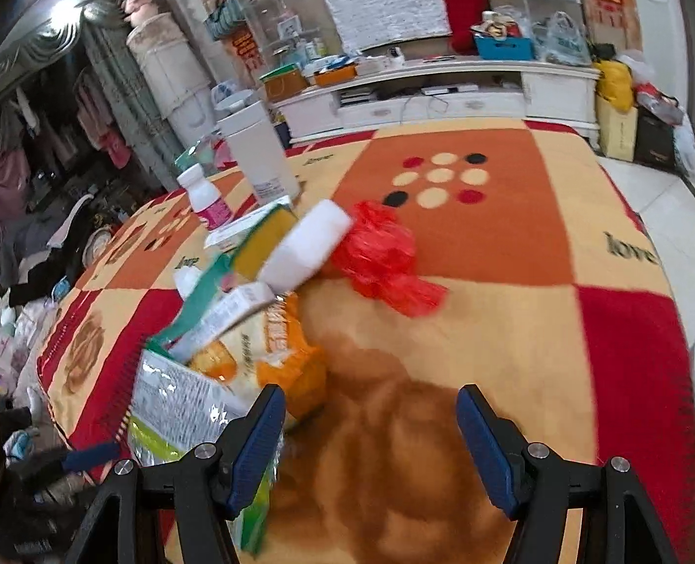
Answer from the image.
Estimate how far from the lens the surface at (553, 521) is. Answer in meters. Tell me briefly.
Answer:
Close to 0.037 m.
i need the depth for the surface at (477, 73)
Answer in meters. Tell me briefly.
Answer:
1.328 m.
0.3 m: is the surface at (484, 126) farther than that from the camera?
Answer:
yes
